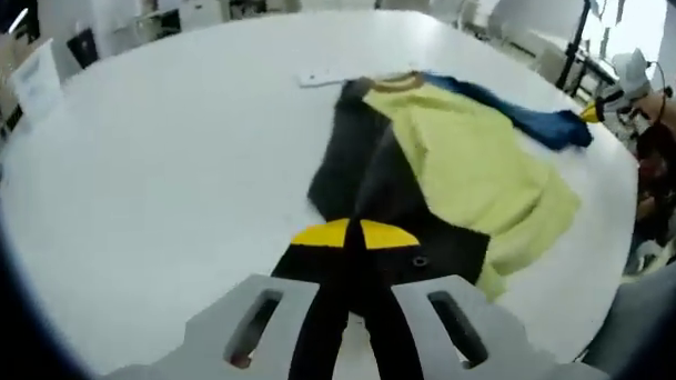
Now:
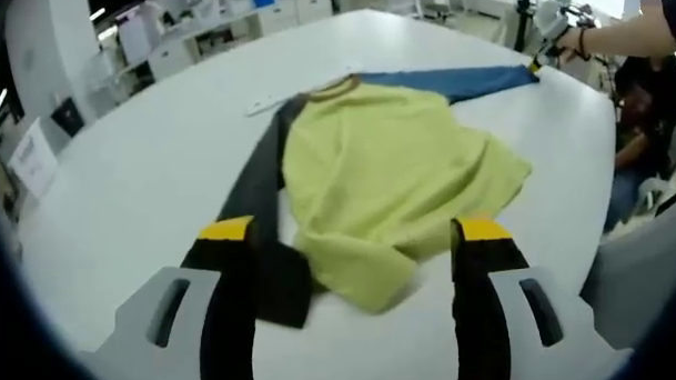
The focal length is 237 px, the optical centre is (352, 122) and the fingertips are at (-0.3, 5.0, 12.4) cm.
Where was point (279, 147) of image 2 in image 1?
[350, 129]
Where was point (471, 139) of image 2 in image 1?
[535, 166]
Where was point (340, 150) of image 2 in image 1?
[419, 149]
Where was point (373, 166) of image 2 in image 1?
[450, 172]
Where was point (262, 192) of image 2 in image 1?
[339, 175]
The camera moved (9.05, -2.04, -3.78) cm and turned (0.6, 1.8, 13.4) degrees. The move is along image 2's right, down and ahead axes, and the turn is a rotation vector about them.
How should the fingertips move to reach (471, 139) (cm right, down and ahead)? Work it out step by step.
Same point in image 1: (535, 166)
Lens distortion: too large to triangulate
Depth ≈ 31.5 cm
Right of the camera ≈ 17.3 cm
Down from the camera ≈ 2.5 cm
From the fingertips = (right, down, depth) − fingertips = (17.3, 2.5, 31.5) − (-0.3, 5.0, 12.4) = (17.6, -2.5, 19.1) cm
If I closed now, would that point be between the fingertips? no
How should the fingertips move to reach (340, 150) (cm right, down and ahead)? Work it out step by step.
Same point in image 1: (419, 149)
Lens distortion: small
With the camera's turn undone = (419, 149) rotated by (-0.6, -1.8, -13.4) degrees = (416, 136)
Disparity in x = 416 − 340 = 76 px
Pixels from centre = 416 − 352 = 64 px
Depth = (focal length × move right − pixels from centre × move ahead) / disparity = (237 × 9.05 − 64 × (-3.78)) / 76 = (2144.85 − (-241.92)) / 76 = 2386.77 / 76 = 31.4 cm
Right of the camera = (x − centre x) × depth / focal length = (340 − 352) × 31.4 / 237 = -1.6 cm
Down from the camera = (y − centre y) × depth / focal length = (150 − 122) × 31.4 / 237 = 3.7 cm
From the fingertips = (right, down, depth) − fingertips = (-1.6, 3.7, 31.4) − (-0.3, 5.0, 12.4) = (-1.3, -1.3, 19.0) cm
If I closed now, would that point be between the fingertips? no
